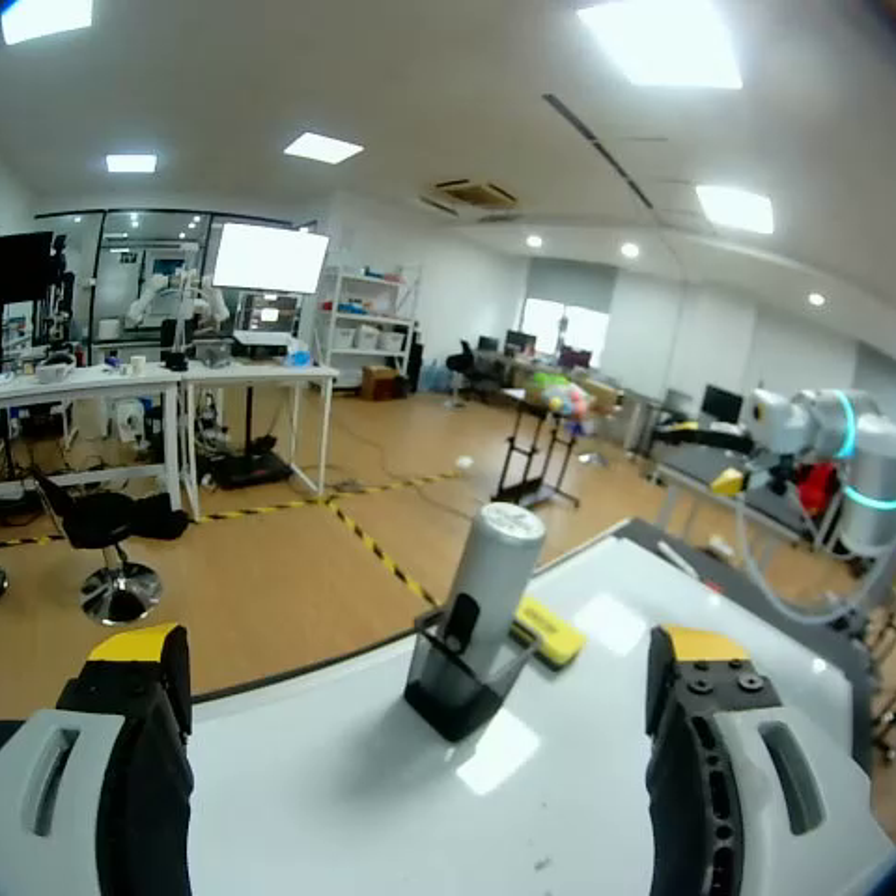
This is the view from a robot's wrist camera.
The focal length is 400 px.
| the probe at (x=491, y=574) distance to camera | 0.24 meters |
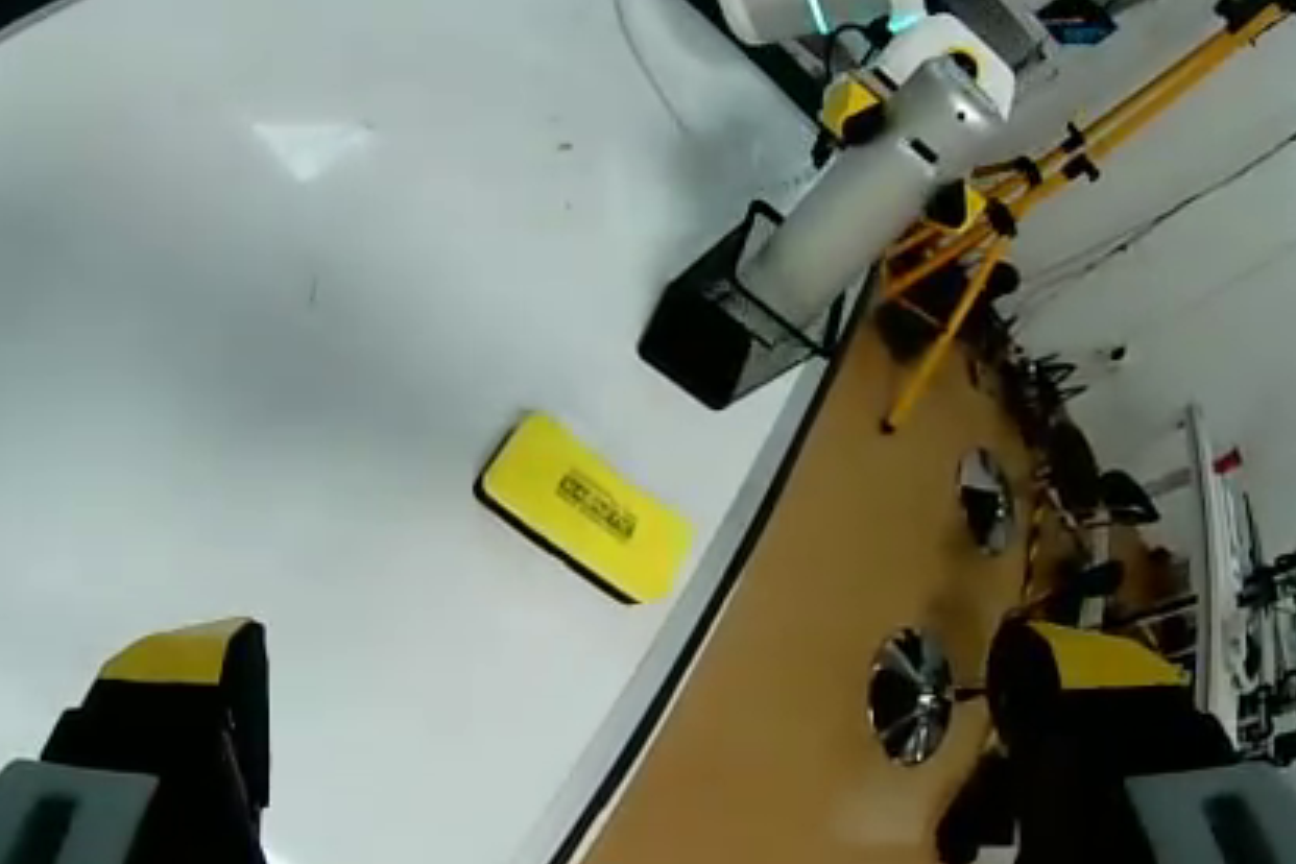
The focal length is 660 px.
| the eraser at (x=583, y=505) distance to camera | 0.32 meters |
